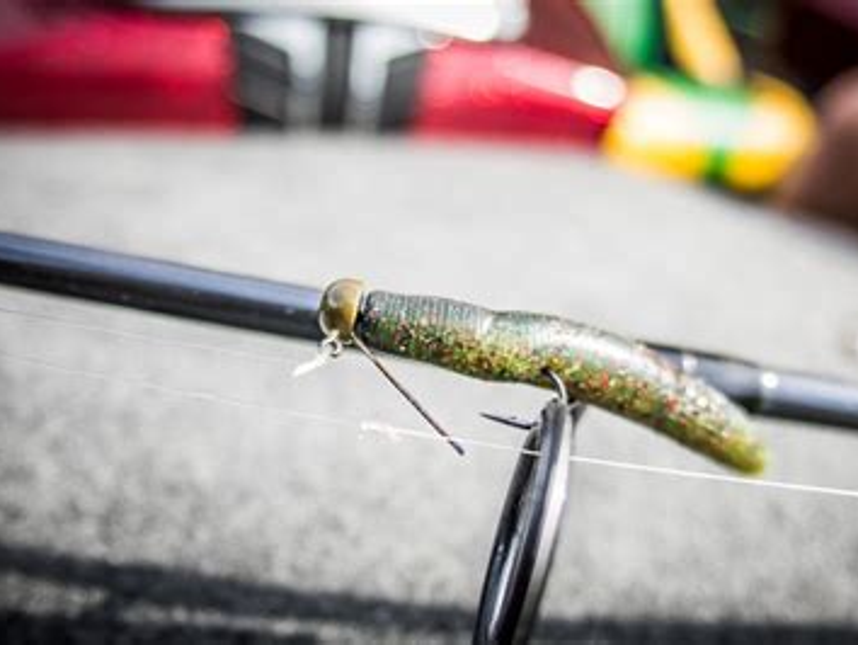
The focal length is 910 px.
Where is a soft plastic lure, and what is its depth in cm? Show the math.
Position in the image: (534, 357)
Edge pixels: (325, 299), (757, 440)
Size in pixels = sqrt((757 - 325)**2 + (440 - 299)**2) = 454 px
Real size ~ 7.2 cm
Depth = focal length * real size / size in pixels = 910 * 7.2 / 454 = 14.4 cm
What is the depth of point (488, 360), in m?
0.143
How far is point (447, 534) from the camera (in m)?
0.213
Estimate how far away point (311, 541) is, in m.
0.205
